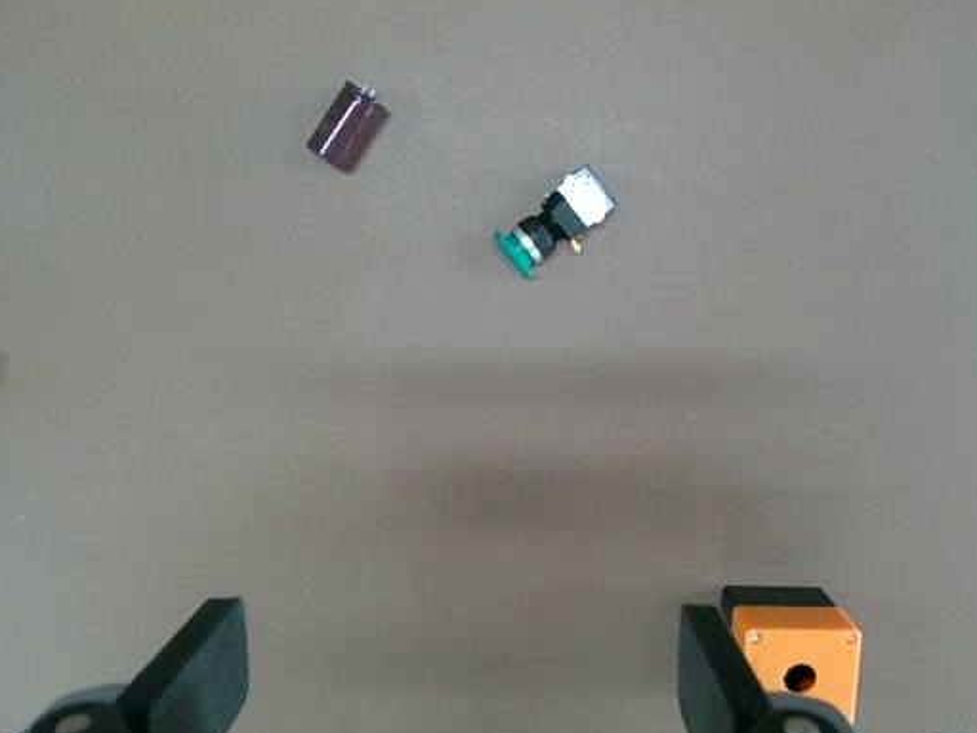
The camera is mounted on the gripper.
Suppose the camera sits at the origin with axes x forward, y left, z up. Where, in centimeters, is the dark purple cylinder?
(47.9, 11.2, 14.5)
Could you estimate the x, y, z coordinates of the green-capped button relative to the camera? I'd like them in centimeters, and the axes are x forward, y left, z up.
(49.0, -2.3, 8.1)
